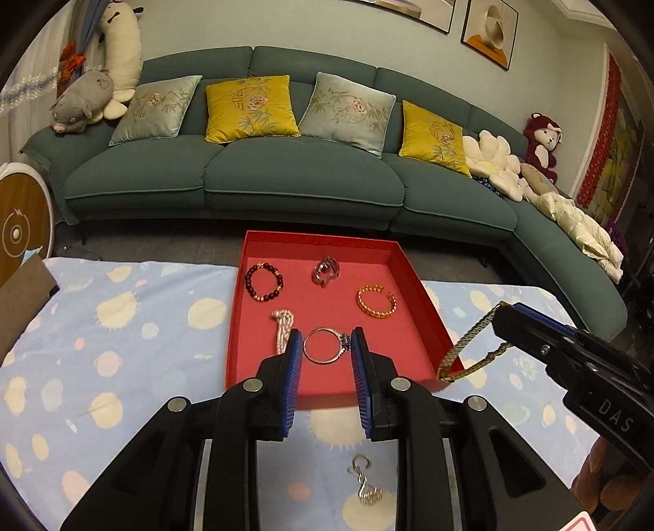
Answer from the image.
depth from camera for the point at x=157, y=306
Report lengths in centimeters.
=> It's roughly 27.4 cm from the lens.
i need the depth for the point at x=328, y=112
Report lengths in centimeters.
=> I'd say 100.8 cm.
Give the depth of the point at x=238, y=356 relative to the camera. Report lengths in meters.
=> Roughly 0.255 m.
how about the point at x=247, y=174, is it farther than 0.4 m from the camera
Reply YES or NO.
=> YES.
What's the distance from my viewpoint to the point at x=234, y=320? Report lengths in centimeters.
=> Approximately 24.5 cm.
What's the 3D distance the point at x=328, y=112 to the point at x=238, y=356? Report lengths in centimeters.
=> approx 113.8 cm
